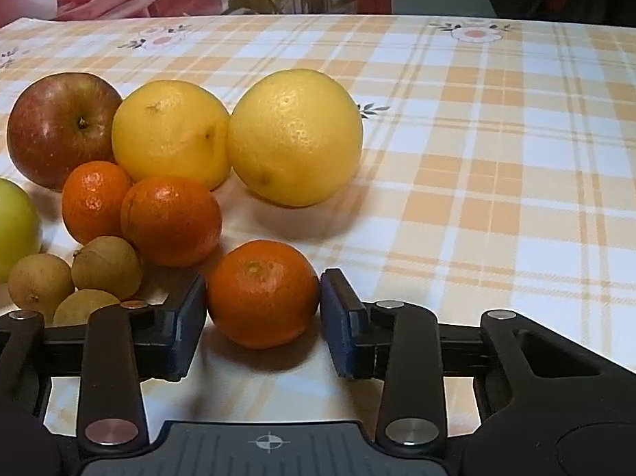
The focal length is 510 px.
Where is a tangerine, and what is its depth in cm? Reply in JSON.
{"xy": [263, 294], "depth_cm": 13.8}
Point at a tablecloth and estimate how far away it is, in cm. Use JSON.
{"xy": [561, 198], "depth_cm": 19.2}
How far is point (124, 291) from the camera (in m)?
0.18
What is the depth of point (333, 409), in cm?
13.9
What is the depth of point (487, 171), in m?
0.22
